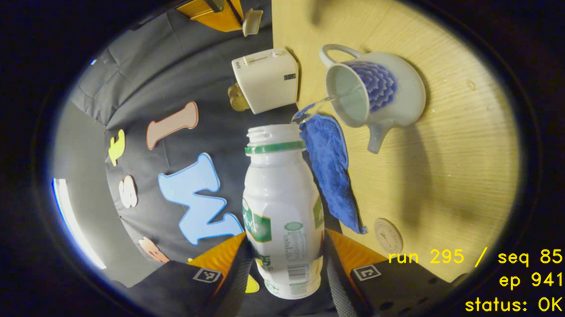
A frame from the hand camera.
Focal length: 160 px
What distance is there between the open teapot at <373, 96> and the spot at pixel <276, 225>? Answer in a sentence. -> The open teapot at <373, 96> and the spot at pixel <276, 225> are 11.0 cm apart.
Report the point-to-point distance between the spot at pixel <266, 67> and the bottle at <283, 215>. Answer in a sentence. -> The direct distance between the spot at pixel <266, 67> and the bottle at <283, 215> works out to 37.7 cm.
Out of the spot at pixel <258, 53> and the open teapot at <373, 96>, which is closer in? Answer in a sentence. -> In this photo, of the spot at pixel <258, 53> and the open teapot at <373, 96>, the one closer to the camera is the open teapot at <373, 96>.
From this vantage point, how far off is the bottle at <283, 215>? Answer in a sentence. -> Looking through the camera, the bottle at <283, 215> is about 8.4 cm away.
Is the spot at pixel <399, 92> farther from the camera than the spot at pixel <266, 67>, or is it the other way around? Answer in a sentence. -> Of the spot at pixel <399, 92> and the spot at pixel <266, 67>, the more remote from the camera is the spot at pixel <266, 67>.
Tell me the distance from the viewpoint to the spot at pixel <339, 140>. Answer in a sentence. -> Along the camera's viewing axis, the spot at pixel <339, 140> is 32.0 cm out.
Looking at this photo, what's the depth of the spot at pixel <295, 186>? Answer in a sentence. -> The spot at pixel <295, 186> appears at a camera distance of 8.9 cm.
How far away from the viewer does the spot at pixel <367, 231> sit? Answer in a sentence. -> The range from the camera to the spot at pixel <367, 231> is 31.2 cm.
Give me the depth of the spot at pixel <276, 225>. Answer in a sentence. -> The image puts the spot at pixel <276, 225> at a depth of 8.4 cm.
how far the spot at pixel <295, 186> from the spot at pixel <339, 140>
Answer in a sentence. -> Going straight from the spot at pixel <295, 186> to the spot at pixel <339, 140> covers 26.5 cm.
